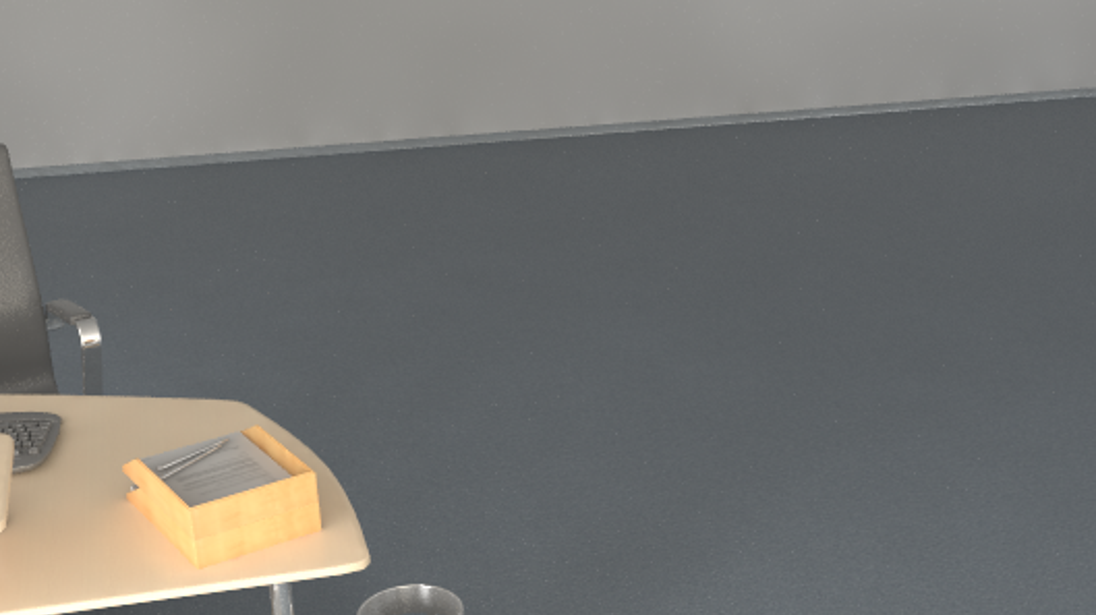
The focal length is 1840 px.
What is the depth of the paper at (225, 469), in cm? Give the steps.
Edges: (142, 460), (290, 473)
Real span ≈ 26.0 cm
Apparent span = √((290 - 142)² + (473 - 460)²) = 149 px
Distance from the camera = focal length × real span / apparent span = 1840 × 26.0 / 149 = 321.1 cm
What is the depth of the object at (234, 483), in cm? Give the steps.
Edges: (135, 492), (289, 448)
Real span ≈ 27.8 cm
Apparent span = √((289 - 135)² + (492 - 448)²) = 160 px
Distance from the camera = focal length × real span / apparent span = 1840 × 27.8 / 160 = 319.7 cm
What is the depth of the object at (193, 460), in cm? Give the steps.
Edges: (159, 475), (228, 441)
Real span ≈ 13.5 cm
Apparent span = √((228 - 159)² + (475 - 441)²) = 77 px
Distance from the camera = focal length × real span / apparent span = 1840 × 13.5 / 77 = 322.6 cm
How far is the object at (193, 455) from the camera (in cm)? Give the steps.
Edges: (160, 474), (228, 439)
Real span ≈ 13.8 cm
Apparent span = √((228 - 160)² + (474 - 439)²) = 76 px
Distance from the camera = focal length × real span / apparent span = 1840 × 13.8 / 76 = 334.1 cm
